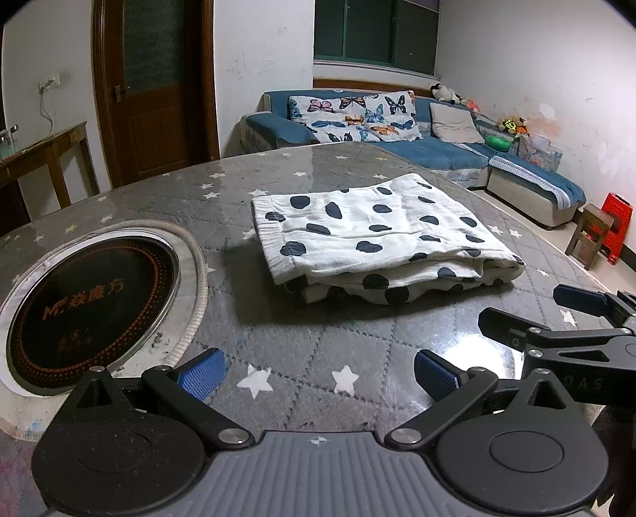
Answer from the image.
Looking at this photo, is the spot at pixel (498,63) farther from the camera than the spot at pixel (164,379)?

yes

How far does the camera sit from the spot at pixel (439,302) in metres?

around 0.250 m

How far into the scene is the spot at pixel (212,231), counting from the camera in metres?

around 0.336 m

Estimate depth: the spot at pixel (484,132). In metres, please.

around 2.392 m

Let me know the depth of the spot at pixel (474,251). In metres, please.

around 0.238 m

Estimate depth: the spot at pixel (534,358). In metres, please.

around 0.099 m

